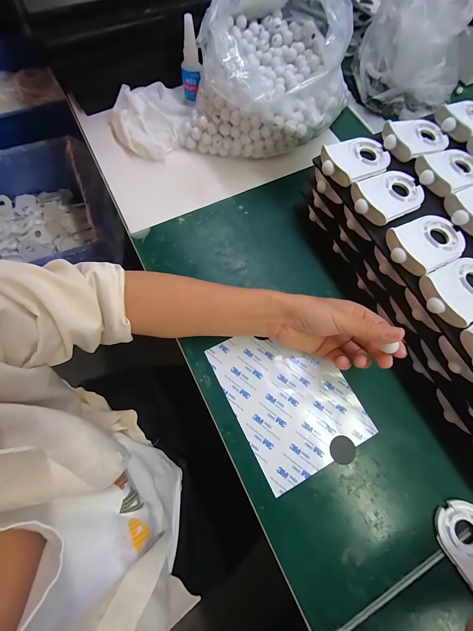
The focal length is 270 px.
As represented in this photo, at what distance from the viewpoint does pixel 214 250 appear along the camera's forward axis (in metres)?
0.377

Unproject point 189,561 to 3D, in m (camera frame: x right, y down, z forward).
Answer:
(-0.072, 0.376, 0.410)

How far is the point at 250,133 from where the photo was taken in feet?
1.258

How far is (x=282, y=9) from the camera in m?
0.424

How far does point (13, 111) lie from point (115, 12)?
2.285 ft

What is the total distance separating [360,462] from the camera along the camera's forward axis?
297mm

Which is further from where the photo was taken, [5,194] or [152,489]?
[5,194]

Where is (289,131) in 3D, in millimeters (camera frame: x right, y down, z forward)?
(73, -252, 367)

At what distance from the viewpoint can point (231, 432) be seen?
0.980 feet

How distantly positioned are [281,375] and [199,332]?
0.112 meters

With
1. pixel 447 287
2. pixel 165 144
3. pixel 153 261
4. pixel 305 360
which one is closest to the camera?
pixel 447 287

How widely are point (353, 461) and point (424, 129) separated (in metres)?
0.423

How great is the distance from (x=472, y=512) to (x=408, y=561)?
0.279 feet

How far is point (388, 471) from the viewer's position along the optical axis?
296 mm

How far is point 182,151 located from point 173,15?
0.182 meters

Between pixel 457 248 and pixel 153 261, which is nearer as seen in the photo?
pixel 457 248

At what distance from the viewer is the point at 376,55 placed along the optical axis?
464mm

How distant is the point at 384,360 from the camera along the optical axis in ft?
0.863

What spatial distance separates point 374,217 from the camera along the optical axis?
0.295m

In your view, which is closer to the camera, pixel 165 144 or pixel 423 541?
pixel 423 541

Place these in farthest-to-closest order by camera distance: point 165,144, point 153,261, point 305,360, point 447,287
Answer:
point 165,144, point 153,261, point 305,360, point 447,287

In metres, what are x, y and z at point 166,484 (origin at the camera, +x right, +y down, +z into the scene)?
(-0.101, 0.245, 0.387)

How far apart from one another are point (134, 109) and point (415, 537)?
648mm
